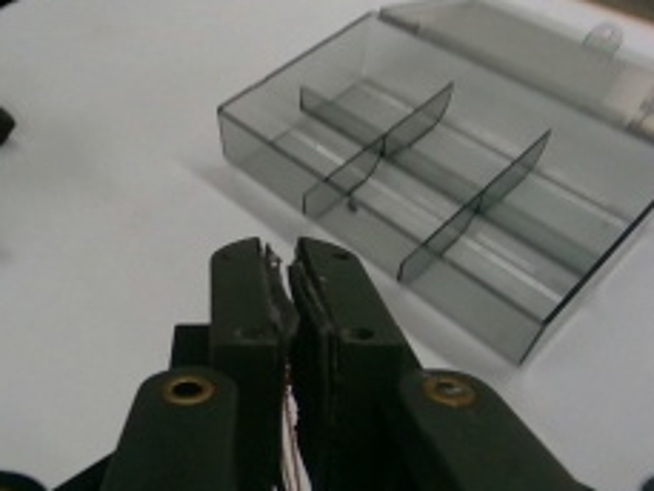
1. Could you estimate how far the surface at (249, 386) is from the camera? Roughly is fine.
Close to 77 millimetres.
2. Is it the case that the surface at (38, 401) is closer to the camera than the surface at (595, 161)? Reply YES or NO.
YES.
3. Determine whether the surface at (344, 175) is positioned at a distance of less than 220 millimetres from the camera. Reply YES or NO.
NO.
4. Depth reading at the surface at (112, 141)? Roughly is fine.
Close to 361 millimetres.
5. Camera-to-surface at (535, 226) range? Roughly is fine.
I'd say 329 millimetres.
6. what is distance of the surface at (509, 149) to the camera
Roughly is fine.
It's roughly 361 millimetres from the lens.
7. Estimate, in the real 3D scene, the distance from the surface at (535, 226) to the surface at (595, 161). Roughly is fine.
approx 47 millimetres
